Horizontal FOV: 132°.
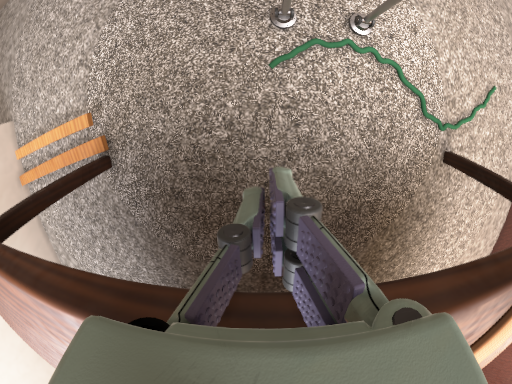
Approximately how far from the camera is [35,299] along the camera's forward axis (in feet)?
0.363

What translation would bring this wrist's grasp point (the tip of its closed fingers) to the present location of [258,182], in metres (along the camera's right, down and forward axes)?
(0.003, -0.050, 0.765)

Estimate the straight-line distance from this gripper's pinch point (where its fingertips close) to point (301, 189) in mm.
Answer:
791

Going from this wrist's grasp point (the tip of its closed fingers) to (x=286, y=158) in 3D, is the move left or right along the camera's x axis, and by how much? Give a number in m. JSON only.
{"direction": "right", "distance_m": 0.112}

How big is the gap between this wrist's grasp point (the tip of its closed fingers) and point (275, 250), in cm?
3.1

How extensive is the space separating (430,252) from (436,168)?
22.08 inches

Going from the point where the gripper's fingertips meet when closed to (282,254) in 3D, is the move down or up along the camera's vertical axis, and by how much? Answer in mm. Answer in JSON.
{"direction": "down", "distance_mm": 18}

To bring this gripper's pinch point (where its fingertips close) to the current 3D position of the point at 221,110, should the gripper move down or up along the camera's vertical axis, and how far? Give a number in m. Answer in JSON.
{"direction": "up", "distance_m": 0.316}

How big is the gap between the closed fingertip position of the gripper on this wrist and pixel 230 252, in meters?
0.051

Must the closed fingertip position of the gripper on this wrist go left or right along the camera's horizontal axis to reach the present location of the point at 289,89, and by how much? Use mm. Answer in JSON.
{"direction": "right", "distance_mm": 115}

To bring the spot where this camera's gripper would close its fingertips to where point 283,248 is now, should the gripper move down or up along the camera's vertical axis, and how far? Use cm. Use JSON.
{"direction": "down", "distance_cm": 1.8}

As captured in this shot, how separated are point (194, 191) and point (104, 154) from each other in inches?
19.17

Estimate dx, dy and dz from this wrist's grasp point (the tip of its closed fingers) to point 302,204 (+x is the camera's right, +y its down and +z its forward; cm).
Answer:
(1.1, -0.7, -4.4)

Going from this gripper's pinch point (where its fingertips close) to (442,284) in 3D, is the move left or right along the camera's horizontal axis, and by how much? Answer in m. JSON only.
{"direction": "right", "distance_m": 0.136}

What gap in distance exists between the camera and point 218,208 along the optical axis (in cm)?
95.2

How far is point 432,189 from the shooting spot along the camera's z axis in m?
0.867

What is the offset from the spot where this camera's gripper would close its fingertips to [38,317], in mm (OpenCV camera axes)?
(-251, 130, 3)

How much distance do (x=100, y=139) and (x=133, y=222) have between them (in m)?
0.450

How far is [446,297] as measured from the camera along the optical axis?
105mm

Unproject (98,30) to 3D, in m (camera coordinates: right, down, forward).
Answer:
(-0.705, -0.723, 0.624)
